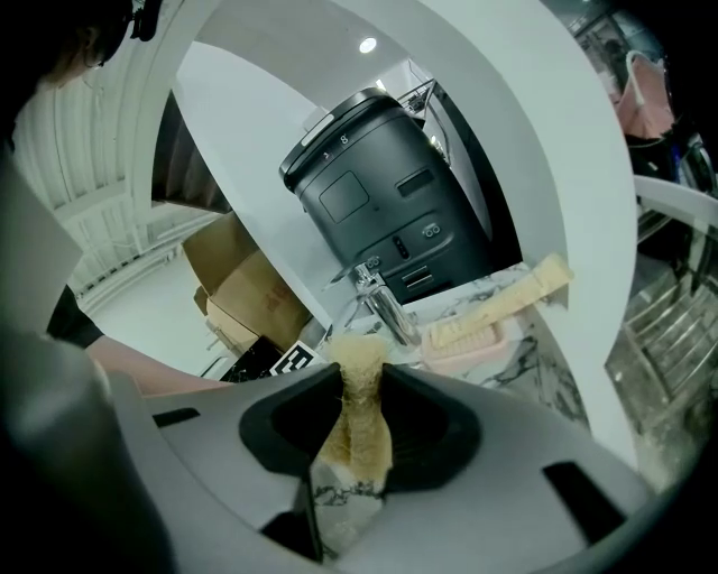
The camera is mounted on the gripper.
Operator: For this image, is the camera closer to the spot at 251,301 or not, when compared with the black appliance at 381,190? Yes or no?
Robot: no
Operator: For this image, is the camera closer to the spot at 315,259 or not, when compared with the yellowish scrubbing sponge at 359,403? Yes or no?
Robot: no
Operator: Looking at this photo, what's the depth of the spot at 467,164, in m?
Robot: That's 0.574 m.
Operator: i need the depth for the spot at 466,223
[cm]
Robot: 48.5 cm, roughly.
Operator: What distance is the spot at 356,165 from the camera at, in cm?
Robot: 47.8 cm from the camera.
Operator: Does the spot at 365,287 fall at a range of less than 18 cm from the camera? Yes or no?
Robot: no
